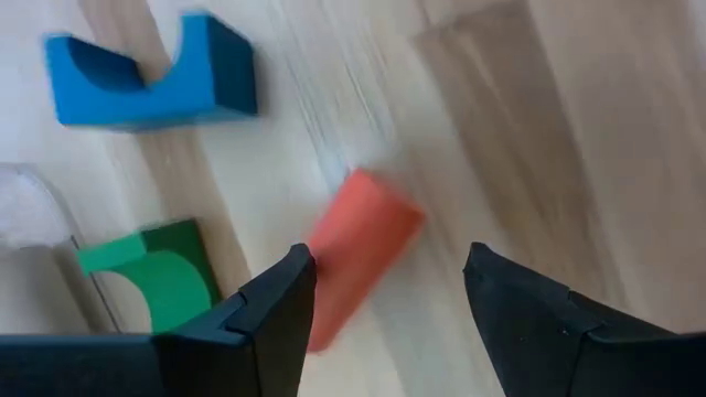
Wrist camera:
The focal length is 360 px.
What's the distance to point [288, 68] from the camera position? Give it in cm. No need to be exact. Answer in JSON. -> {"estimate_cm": 14}
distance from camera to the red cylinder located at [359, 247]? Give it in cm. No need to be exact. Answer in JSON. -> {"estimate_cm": 11}
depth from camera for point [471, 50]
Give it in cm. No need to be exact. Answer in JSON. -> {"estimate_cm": 12}
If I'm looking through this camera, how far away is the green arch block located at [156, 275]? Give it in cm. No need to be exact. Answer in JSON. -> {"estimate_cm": 14}
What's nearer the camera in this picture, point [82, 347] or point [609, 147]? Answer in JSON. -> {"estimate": "point [82, 347]"}
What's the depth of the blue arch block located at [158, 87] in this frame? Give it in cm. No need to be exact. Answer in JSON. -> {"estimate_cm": 11}
